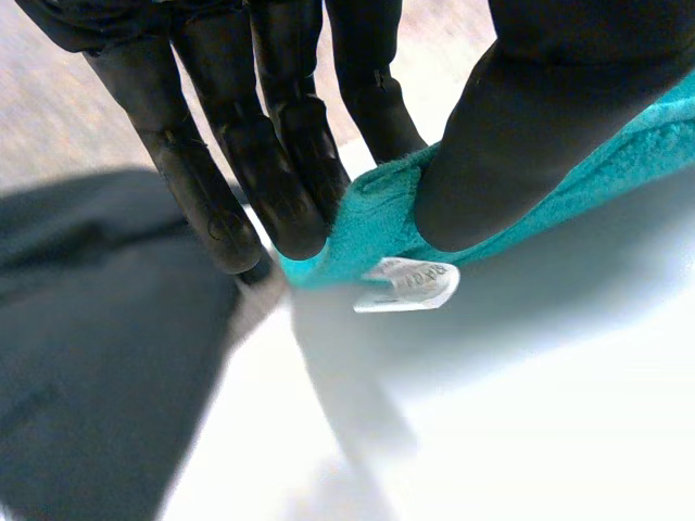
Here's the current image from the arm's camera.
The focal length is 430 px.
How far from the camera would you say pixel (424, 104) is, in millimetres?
Roughly 835 mm.
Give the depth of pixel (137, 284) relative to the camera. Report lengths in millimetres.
312 mm.
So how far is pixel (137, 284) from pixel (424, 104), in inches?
Roughly 27 in.
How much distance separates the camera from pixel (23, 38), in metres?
Close to 0.54 m.
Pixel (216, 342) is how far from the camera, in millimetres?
Approximately 334 mm.
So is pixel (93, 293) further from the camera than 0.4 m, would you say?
No
